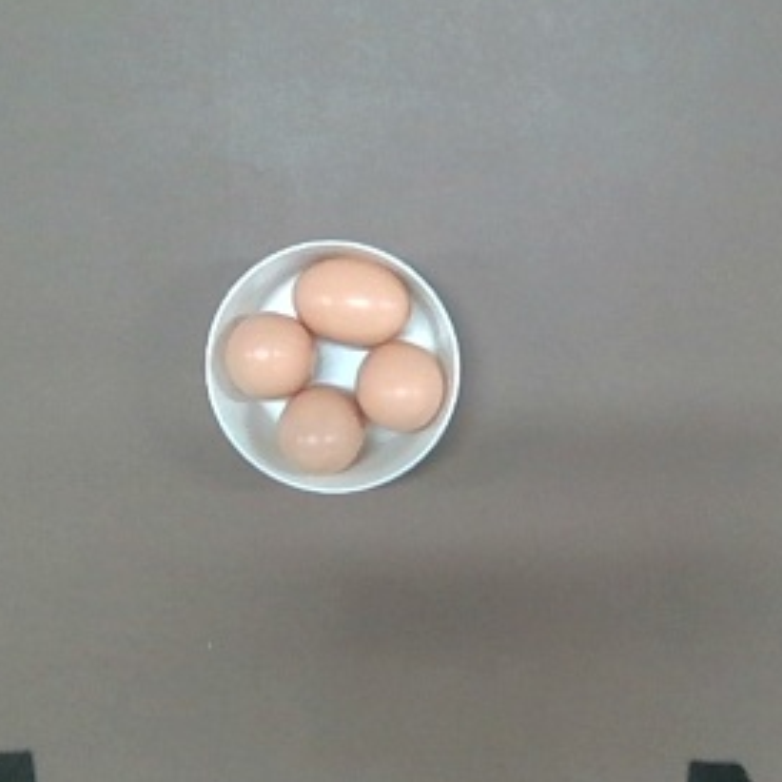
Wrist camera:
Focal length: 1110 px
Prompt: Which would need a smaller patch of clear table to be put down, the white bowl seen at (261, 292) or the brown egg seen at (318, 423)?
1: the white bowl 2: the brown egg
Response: 2

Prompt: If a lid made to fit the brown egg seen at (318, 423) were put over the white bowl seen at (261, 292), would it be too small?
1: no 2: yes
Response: 2

